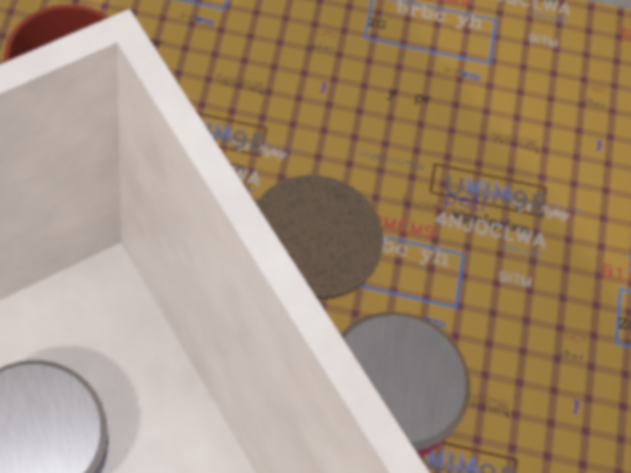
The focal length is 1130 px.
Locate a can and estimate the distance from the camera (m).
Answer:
[32, 438], 0.612 m

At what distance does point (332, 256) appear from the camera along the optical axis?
730 millimetres

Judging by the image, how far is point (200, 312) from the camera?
1.995 feet

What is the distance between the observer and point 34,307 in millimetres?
686

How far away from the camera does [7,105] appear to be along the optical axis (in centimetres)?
51.2

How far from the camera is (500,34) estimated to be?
82.9cm

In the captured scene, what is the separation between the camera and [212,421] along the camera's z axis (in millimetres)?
672

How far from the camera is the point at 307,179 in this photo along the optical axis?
2.466 feet

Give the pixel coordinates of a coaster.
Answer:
(325, 232)
